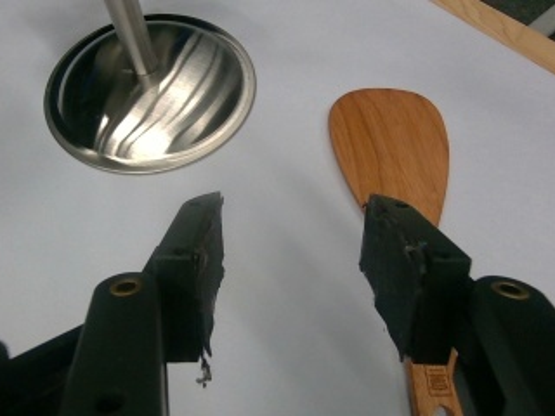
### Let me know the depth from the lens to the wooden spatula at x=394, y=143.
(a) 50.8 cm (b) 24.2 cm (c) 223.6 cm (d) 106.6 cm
b

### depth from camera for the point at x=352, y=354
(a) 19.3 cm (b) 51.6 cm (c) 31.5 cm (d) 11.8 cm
a

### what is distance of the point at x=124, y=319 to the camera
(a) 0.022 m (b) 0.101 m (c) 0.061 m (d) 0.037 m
c

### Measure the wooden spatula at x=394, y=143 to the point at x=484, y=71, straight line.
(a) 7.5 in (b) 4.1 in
b

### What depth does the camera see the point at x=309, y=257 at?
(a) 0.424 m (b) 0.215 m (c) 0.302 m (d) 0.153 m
b

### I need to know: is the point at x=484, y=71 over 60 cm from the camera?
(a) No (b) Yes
a

